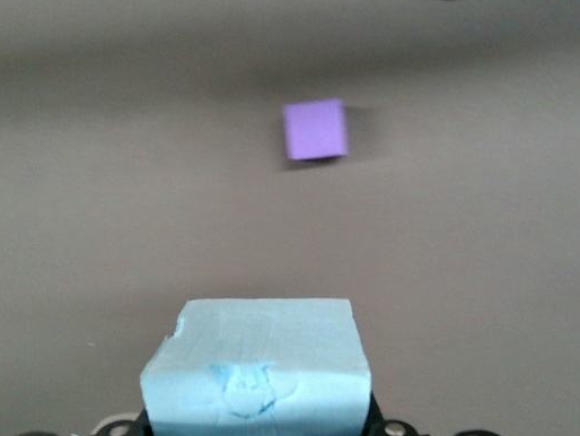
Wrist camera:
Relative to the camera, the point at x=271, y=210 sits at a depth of 56.2cm.
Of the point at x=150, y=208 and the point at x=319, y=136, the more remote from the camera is the point at x=150, y=208.
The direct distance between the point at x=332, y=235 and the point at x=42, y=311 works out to 42.3cm.
